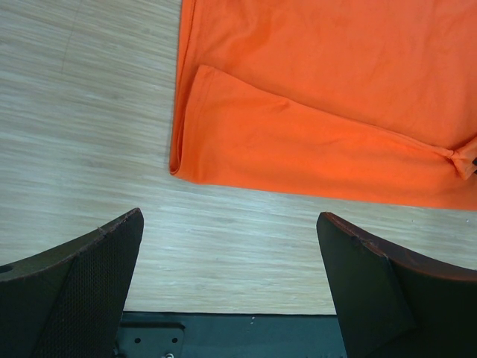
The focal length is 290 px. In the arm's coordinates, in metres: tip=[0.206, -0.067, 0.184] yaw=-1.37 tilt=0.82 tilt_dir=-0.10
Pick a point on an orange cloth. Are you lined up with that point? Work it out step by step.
Orange cloth: at (345, 100)
Spot straight below the gripper: (186, 181)
Error right in the image ≈ 0.197 m
Error up in the image ≈ 0.095 m
Image right, in the arm's axes = (cos(yaw), sin(yaw)) = (cos(-1.37), sin(-1.37)) = (0.199, -0.980)
Image up, in the arm's axes = (-sin(yaw), cos(yaw)) = (0.980, 0.199)
Move = error right × image right + error up × image up = 0.197 × (0.199, -0.980) + 0.095 × (0.980, 0.199) = (0.132, -0.174) m
Goal = tip + move = (0.206, -0.067) + (0.132, -0.174) = (0.338, -0.241) m
Distance to move = √(0.132² + (-0.174)²) = 0.218 m
Lined up (within 0.02 m)? 0.218 ≥ 0.02, so no
